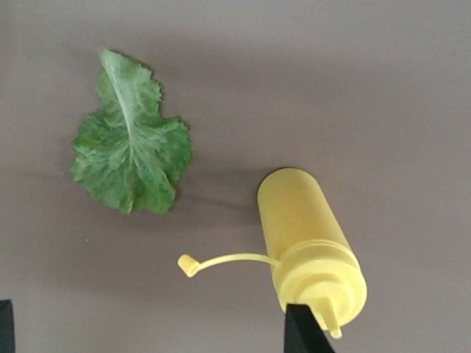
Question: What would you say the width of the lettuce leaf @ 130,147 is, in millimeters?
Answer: 113 mm.

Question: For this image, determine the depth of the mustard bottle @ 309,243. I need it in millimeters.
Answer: 324 mm.

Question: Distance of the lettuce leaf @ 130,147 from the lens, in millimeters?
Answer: 450 mm.

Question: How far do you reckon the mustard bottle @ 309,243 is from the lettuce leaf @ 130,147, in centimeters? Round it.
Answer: 20 cm.

